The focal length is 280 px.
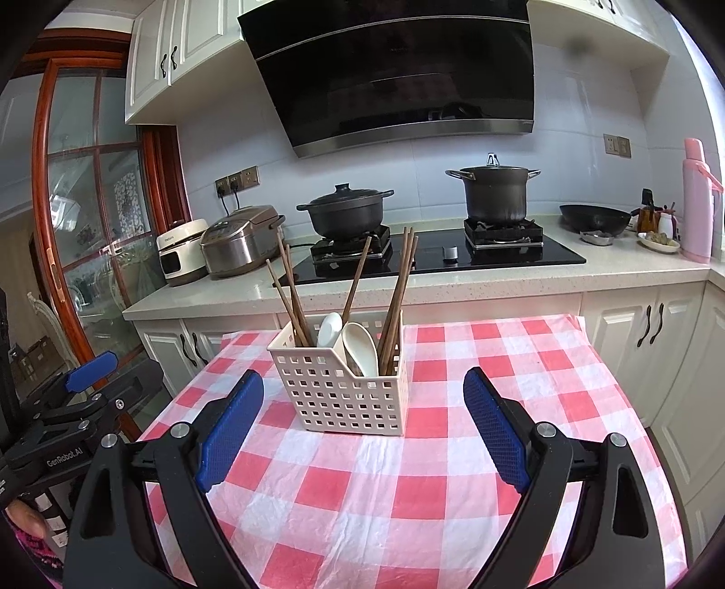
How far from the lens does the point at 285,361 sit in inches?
12.32

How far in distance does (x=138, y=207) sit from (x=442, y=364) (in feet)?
5.29

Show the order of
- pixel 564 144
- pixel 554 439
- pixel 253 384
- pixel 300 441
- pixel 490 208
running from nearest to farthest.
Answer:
1. pixel 554 439
2. pixel 253 384
3. pixel 300 441
4. pixel 490 208
5. pixel 564 144

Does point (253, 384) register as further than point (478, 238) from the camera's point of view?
No

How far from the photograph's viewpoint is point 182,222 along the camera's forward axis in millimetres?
990

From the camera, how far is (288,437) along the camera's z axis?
1.177 ft

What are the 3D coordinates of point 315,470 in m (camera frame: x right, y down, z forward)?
(-0.062, 0.214, 0.301)

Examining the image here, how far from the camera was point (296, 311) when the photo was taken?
1.215ft

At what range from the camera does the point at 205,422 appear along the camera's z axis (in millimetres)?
78

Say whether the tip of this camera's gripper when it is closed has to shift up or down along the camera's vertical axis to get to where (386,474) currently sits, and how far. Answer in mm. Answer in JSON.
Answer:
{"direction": "down", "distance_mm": 170}

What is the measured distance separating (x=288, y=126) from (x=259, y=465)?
1029 millimetres

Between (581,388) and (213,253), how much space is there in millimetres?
1068

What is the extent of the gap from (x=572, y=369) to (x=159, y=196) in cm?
175.6

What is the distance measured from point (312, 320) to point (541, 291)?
45.7cm

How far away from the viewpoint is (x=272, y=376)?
510mm

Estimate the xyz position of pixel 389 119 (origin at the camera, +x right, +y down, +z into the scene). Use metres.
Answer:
(0.087, -0.625, 0.824)

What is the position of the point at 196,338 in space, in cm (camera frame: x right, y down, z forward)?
(-55.3, 12.7, 79.7)

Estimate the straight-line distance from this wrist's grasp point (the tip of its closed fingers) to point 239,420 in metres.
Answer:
0.06

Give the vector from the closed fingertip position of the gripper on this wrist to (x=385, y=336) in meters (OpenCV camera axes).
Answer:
(0.024, 0.009, 0.209)

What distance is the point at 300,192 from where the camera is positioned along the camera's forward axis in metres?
1.13

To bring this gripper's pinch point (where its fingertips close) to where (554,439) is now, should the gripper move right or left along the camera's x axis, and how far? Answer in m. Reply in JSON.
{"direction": "right", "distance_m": 0.060}

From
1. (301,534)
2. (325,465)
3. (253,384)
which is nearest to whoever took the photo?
(253,384)

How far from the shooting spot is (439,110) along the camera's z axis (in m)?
0.77

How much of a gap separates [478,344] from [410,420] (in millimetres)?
218

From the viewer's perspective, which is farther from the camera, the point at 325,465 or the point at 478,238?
the point at 478,238

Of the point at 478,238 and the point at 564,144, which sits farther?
the point at 564,144

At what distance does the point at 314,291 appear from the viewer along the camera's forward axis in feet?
2.05
